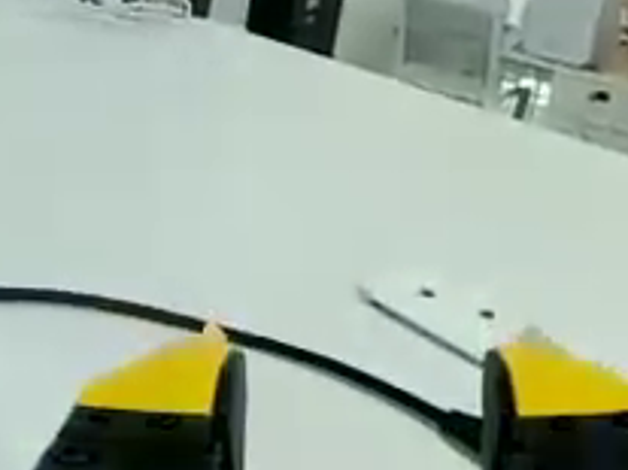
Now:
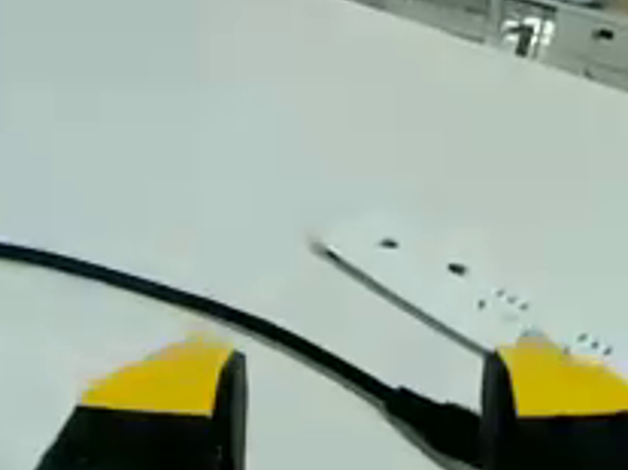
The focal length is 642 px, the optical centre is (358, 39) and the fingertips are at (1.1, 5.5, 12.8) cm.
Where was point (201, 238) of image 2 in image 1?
[235, 281]
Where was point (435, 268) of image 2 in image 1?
[466, 314]
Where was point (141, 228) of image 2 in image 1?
[177, 274]
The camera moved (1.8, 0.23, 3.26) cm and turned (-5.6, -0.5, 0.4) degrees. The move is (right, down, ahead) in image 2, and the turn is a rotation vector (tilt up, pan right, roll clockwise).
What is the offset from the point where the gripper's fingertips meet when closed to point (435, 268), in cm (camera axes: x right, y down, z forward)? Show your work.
Match in image 1: (466, 314)
Lens distortion: too large to triangulate
Depth ≈ 27.4 cm
Right of the camera ≈ 3.4 cm
Down from the camera ≈ 10.3 cm
Offset = (right, down, depth) − fingertips = (3.4, 10.3, 27.4) − (1.1, 5.5, 12.8) = (2.3, 4.8, 14.6) cm
Between the fingers? no
